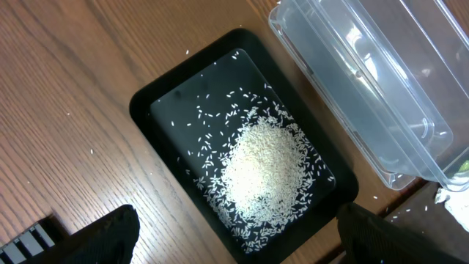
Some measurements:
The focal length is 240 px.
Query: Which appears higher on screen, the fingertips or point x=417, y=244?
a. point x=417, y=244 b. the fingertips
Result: b
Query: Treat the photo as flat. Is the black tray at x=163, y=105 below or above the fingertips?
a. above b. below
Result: a
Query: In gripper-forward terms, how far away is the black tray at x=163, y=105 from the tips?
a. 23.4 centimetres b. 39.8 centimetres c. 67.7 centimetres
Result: a
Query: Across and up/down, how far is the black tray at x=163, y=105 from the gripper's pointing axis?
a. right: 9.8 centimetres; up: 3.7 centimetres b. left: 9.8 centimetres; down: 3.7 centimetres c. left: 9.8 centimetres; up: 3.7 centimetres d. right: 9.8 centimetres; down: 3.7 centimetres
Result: b
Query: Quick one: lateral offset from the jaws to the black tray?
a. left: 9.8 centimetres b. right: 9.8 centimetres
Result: a
